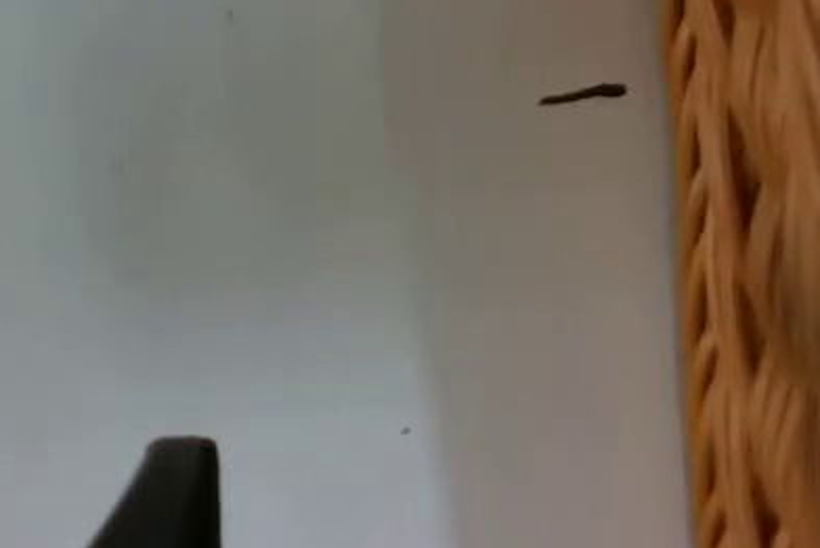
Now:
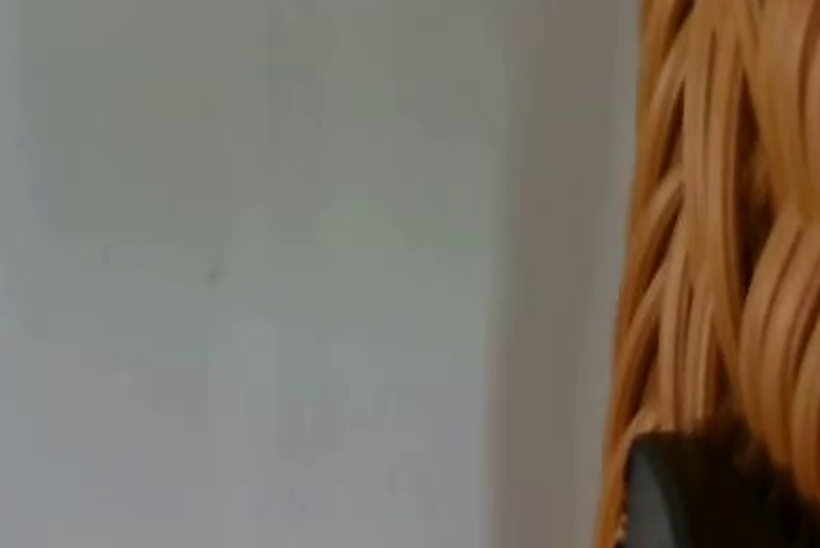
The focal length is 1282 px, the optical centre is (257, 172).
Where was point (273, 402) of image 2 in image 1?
out of view
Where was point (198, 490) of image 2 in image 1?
out of view
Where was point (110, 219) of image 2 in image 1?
[282, 431]
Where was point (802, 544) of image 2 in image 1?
on the gripper
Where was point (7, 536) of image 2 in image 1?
out of view
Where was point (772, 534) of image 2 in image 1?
on the gripper
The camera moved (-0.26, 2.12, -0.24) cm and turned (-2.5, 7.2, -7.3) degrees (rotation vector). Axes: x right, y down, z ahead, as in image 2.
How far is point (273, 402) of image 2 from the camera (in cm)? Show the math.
Match in image 1: out of view, so can't triangulate
Depth ≈ 20.7 cm
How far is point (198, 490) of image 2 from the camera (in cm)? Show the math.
Match in image 1: out of view, so can't triangulate
Depth ≈ 20.5 cm
